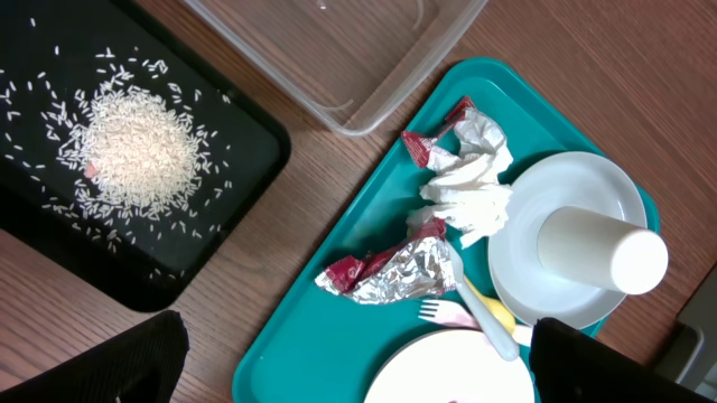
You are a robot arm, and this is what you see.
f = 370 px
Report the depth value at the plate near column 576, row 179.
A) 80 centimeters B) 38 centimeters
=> B
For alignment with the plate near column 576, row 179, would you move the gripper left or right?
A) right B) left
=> A
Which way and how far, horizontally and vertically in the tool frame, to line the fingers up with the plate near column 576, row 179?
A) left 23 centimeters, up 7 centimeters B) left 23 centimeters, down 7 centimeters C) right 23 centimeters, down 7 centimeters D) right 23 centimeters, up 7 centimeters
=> C
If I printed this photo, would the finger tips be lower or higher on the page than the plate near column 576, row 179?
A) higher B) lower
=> B
